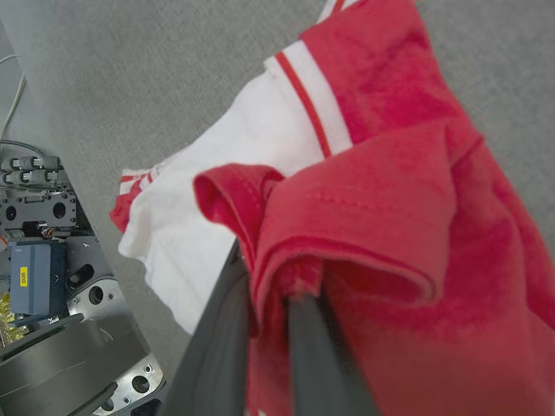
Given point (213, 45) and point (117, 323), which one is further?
point (117, 323)

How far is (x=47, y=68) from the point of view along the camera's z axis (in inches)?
7.41

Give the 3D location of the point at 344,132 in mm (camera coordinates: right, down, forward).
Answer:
(32, -36, 136)

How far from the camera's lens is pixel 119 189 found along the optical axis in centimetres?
17.1

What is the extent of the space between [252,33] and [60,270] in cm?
45.4

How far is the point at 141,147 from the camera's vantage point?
0.167 metres

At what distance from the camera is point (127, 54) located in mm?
171

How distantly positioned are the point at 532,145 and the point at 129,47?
0.219 m

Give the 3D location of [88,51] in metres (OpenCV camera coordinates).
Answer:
(-0.126, -0.105, 0.178)

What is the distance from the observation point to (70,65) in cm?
18.2

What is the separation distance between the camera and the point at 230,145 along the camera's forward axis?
0.484 ft

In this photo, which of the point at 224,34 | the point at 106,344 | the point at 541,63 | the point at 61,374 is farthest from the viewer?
the point at 106,344

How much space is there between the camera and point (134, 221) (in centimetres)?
16.1

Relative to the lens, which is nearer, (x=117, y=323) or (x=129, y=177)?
(x=129, y=177)

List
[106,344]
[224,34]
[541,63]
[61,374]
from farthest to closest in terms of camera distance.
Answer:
[106,344], [61,374], [224,34], [541,63]

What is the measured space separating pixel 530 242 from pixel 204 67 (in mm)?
177

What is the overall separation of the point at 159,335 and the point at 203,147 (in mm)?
116

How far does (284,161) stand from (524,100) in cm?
10.8

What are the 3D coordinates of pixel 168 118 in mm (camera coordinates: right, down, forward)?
(-64, -52, 163)

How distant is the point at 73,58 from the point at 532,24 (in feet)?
0.853

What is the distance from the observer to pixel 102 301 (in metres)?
0.392

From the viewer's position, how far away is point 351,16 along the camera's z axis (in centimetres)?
13.4

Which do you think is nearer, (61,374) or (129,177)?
(129,177)
